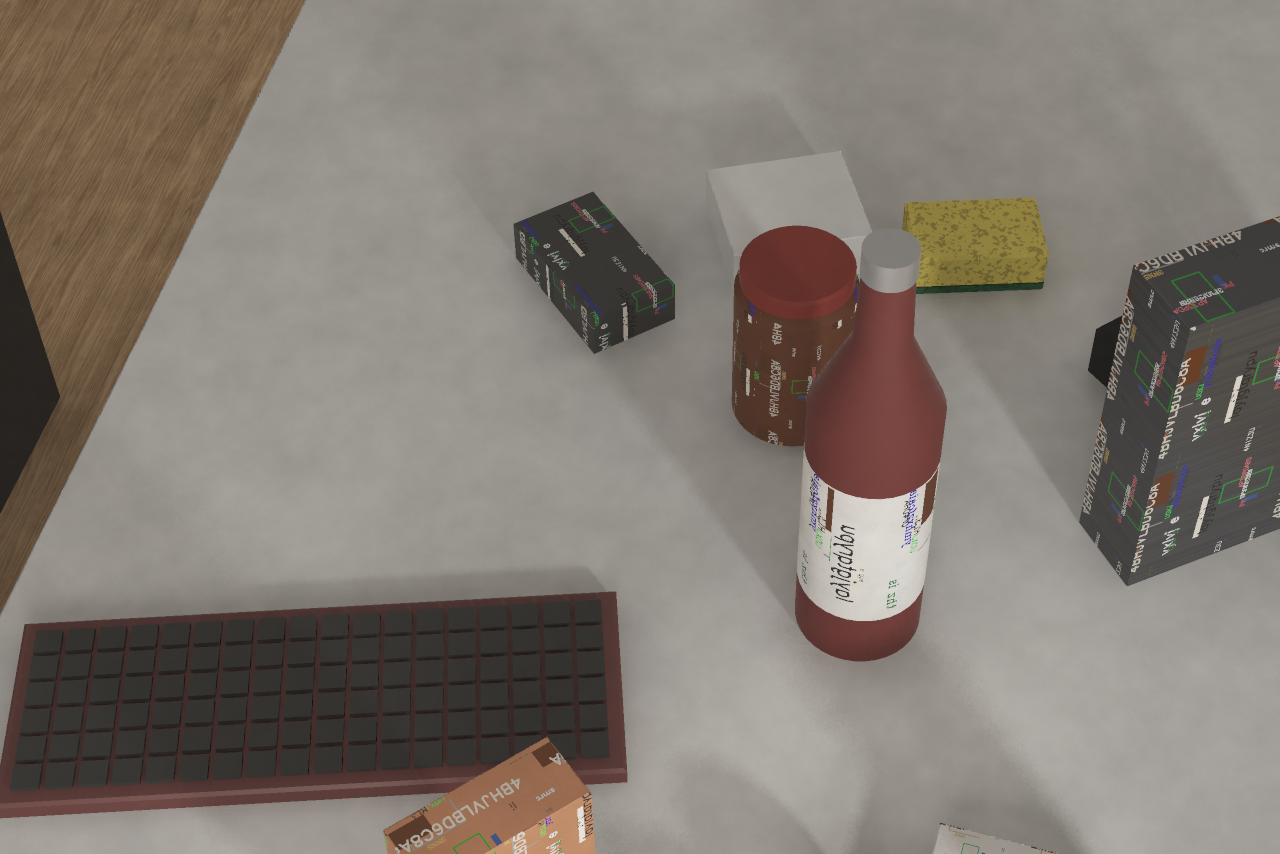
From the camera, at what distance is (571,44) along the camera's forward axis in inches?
65.92

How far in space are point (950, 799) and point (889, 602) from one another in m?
0.117

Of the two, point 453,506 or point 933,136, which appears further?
point 933,136

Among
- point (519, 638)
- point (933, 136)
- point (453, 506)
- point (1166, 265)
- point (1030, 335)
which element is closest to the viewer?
point (1166, 265)

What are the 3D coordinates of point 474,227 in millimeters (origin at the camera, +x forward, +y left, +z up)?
(1534, 119, 144)

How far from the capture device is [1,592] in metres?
2.519

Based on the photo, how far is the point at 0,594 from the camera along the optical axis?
8.258ft

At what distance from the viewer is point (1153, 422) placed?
120.8 centimetres

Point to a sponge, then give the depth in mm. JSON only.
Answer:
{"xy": [978, 245], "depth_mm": 1462}

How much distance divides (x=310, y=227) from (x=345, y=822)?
0.502 metres

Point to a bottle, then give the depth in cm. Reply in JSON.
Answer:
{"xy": [870, 468], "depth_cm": 114.1}

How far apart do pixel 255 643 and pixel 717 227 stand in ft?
1.503

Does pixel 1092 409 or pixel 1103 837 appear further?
pixel 1092 409

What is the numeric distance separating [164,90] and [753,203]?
1.860m

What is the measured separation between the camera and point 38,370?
2649mm

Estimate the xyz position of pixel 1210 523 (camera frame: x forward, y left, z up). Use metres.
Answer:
(1.292, -0.346, -0.059)

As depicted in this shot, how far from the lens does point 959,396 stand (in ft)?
4.639

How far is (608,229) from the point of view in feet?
4.853

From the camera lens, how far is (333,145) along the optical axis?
1.598m
